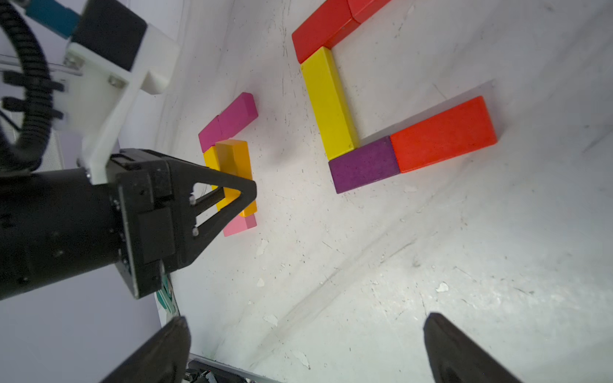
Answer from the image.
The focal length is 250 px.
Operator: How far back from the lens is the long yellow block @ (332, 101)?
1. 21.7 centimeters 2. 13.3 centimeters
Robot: 1. 21.7 centimeters
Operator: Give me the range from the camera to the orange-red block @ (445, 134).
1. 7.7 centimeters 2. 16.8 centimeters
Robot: 2. 16.8 centimeters
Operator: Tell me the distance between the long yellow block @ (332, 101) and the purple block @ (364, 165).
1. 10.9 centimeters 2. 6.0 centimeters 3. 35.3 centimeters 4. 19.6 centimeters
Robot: 2. 6.0 centimeters
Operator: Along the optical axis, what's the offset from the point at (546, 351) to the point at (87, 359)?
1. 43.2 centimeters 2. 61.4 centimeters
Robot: 1. 43.2 centimeters
